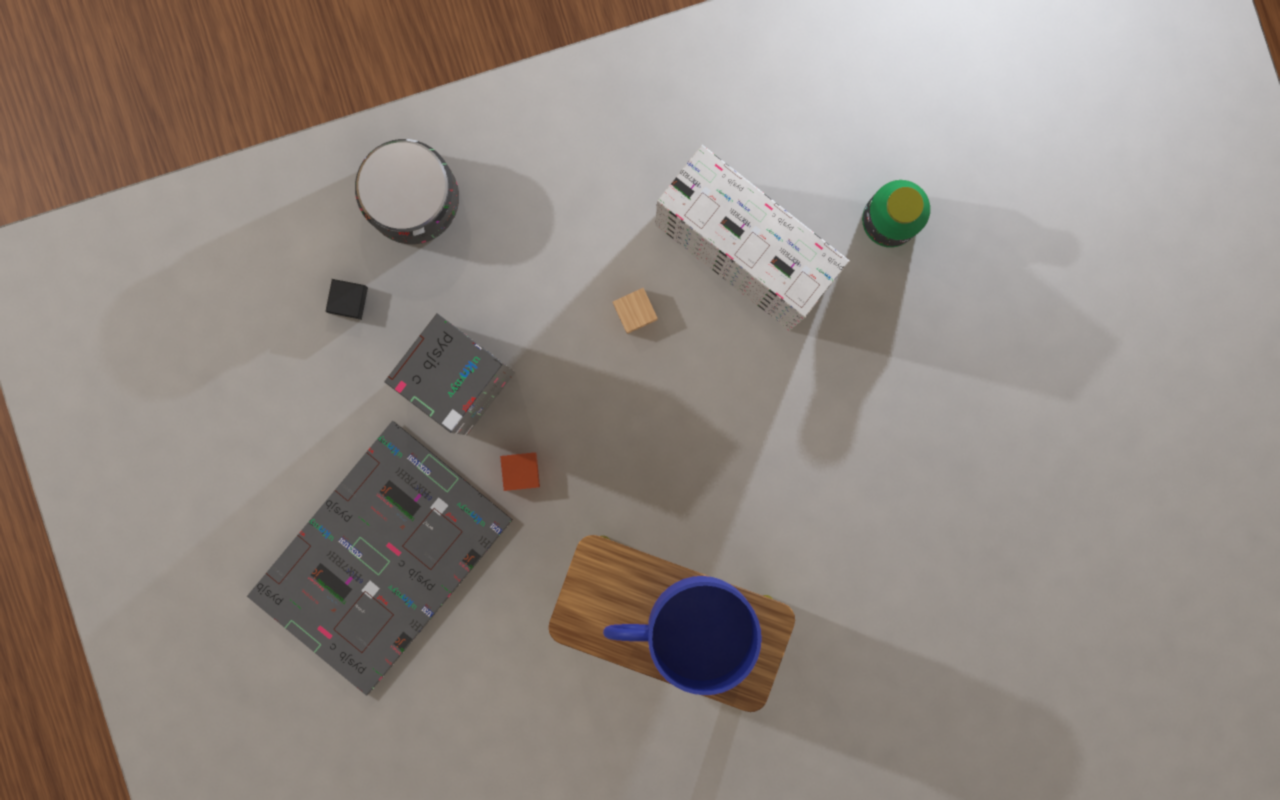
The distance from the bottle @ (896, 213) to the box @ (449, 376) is 1.3ft.
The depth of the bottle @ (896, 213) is 7.5ft.
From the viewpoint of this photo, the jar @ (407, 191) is 7.6ft away.
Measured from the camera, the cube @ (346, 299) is 7.9ft away.
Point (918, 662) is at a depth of 8.0ft.
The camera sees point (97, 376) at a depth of 8.0ft.
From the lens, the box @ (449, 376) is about 7.3ft away.
